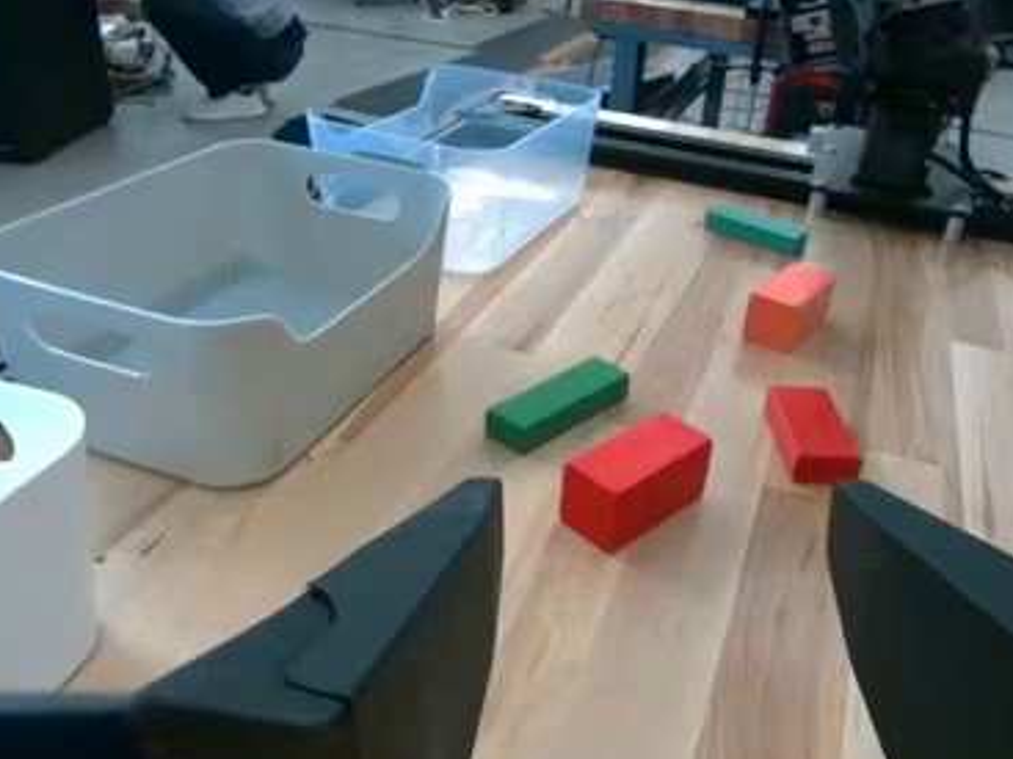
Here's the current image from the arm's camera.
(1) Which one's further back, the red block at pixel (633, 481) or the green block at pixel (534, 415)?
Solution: The green block.
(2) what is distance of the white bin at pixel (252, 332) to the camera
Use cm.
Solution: 32.4 centimeters.
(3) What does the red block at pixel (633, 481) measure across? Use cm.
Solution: 3.9 centimeters.
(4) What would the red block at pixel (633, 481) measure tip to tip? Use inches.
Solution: 2.7 inches.
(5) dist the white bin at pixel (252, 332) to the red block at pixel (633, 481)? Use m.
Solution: 0.152 meters.
